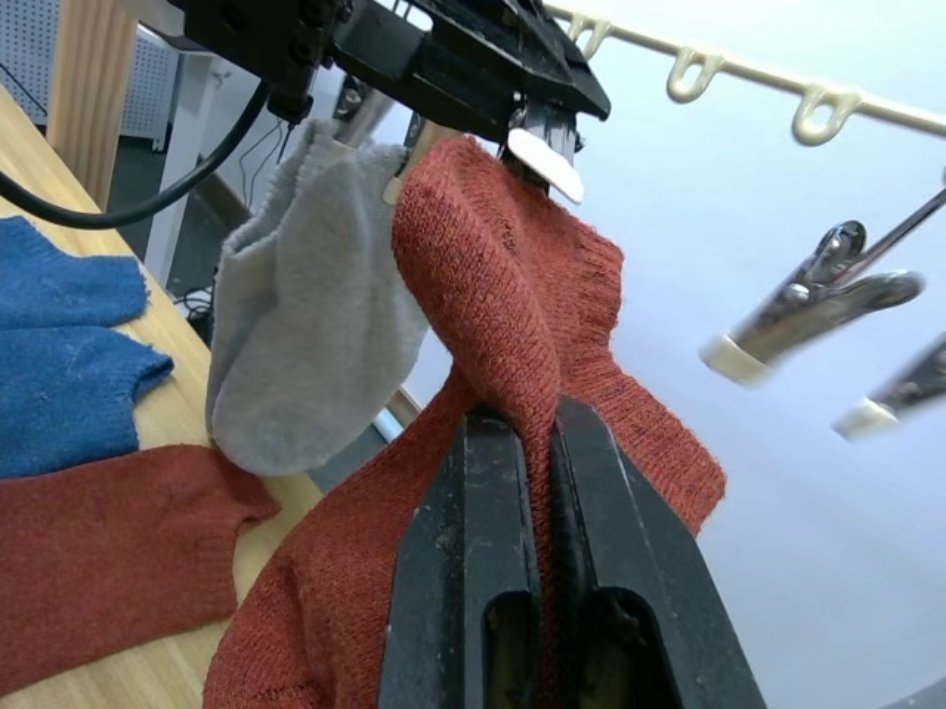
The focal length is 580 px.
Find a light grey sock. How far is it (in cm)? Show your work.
Position in the image: (327, 355)
Edge pixels: (275, 292), (421, 342)
Size in the image = √((421 − 275)² + (342 − 292)²) = 154 px
Real size ≈ 6.0 cm
Distance from the camera = focal length × real size / size in the image = 580 × 6.0 / 154 = 22.6 cm
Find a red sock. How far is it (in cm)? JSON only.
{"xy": [116, 547], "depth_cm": 22.1}
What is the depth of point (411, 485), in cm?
10.5
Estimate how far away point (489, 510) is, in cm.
6.6
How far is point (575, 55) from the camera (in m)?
0.166
